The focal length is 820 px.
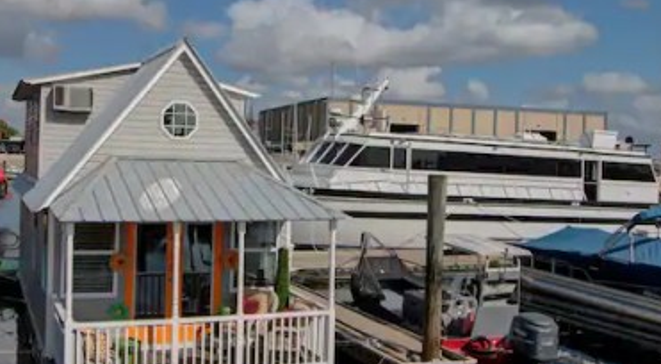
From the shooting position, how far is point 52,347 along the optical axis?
1274cm

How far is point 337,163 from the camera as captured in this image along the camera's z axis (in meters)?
32.1

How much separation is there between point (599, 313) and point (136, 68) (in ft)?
50.0

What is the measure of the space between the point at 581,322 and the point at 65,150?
15549 millimetres

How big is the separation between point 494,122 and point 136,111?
37.2m

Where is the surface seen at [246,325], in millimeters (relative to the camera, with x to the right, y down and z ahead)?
(-1423, 2432, 13838)

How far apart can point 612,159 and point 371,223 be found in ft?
38.3

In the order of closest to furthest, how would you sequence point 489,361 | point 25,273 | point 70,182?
point 70,182 < point 489,361 < point 25,273

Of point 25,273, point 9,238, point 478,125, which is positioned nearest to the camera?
point 25,273

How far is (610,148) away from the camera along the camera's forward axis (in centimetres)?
3682

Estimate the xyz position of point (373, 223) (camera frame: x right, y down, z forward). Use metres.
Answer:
(1.61, 1.60, 31.56)

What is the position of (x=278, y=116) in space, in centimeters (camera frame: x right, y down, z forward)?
(-347, -435, 5463)

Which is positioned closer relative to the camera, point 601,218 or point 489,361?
point 489,361

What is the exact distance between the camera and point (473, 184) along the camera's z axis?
33553mm

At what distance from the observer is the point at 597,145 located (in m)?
36.9

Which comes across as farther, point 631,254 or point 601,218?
point 601,218

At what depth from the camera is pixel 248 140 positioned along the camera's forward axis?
1448cm

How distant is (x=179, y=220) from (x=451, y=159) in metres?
22.5

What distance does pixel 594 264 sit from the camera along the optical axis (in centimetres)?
2658

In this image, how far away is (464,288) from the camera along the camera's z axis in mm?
20974

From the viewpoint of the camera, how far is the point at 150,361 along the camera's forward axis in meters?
12.6

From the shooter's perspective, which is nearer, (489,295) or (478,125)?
(489,295)

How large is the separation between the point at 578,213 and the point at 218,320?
25746 mm
